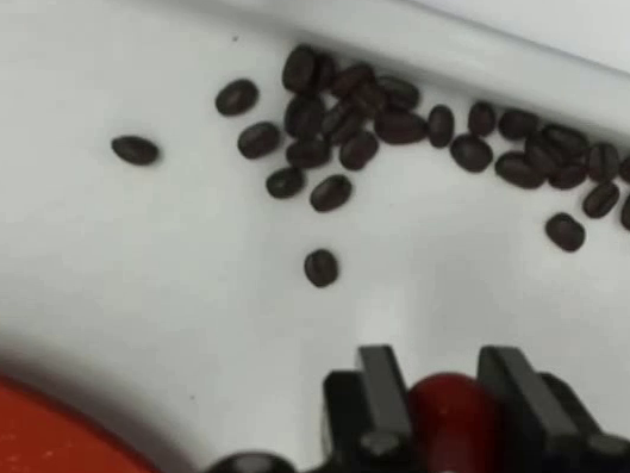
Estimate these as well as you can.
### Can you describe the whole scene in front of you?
I'm looking down at a white surface with a raised edge, where dark brown, bean-like pieces are scattered, mostly along that edge. My dark gripper jaws are at the bottom with a rounded red object between them. Part of a curved orange-red object shows in the lower left corner.

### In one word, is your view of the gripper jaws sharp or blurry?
Blurry

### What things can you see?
I can see dark brown bean-like pieces, a white surface with a raised edge, a rounded red object, part of a curved orange-red object, and my gripper jaws.

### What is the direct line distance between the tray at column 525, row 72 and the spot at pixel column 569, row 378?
roughly 8.6 cm

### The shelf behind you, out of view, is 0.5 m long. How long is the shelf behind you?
It is 0.5 m long.

